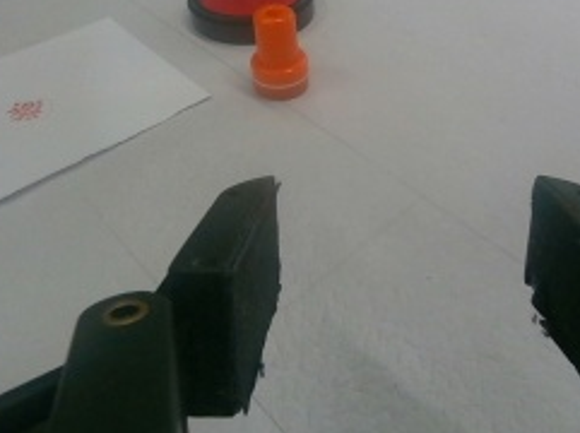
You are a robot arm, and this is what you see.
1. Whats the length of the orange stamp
1.6 inches
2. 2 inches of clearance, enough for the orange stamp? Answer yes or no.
Yes
